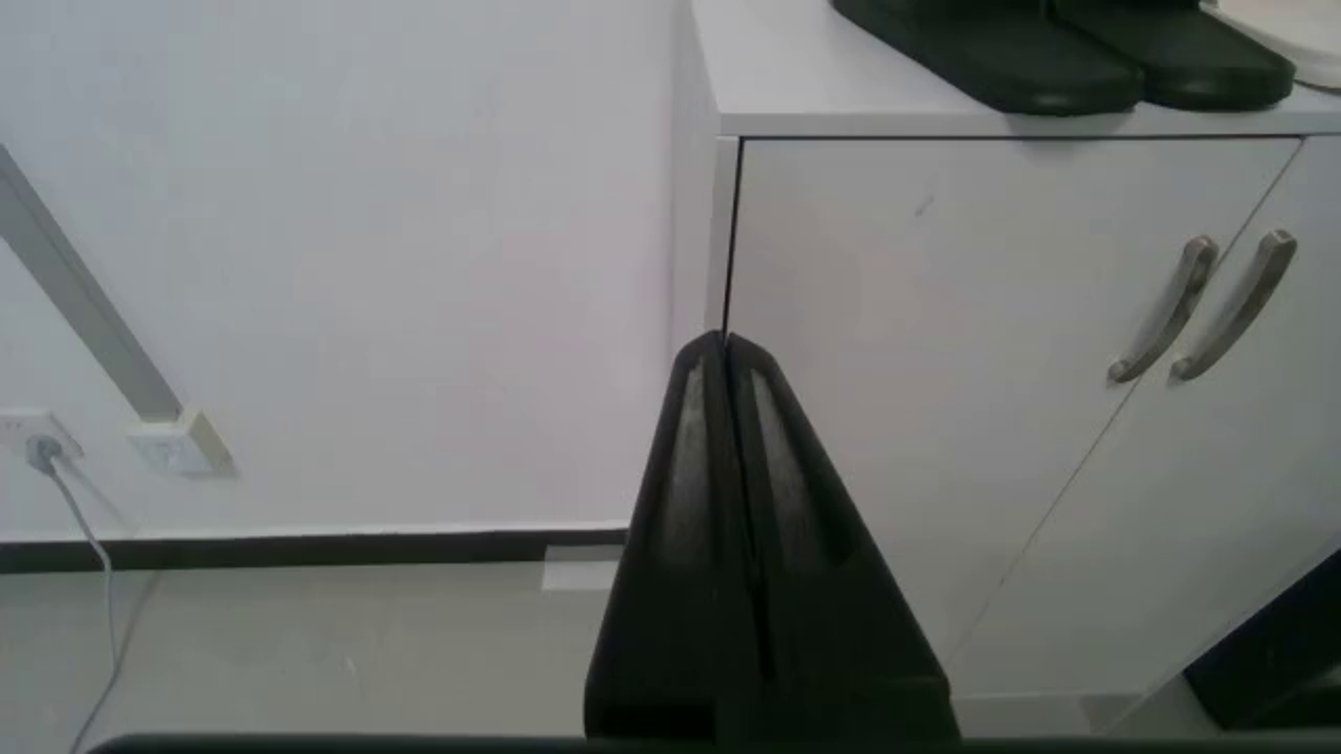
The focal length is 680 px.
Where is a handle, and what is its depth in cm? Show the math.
Location: (1279, 248)
Endpoints: (1187, 379), (1290, 234)
Apparent span = √((1290 - 1187)² + (379 - 234)²) = 178 px
Physical span ≈ 9.9 cm
Distance = focal length × physical span / apparent span = 680 × 9.9 / 178 = 37.8 cm
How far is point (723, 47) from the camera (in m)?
0.346
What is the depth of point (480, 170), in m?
0.620
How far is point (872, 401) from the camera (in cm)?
41.9
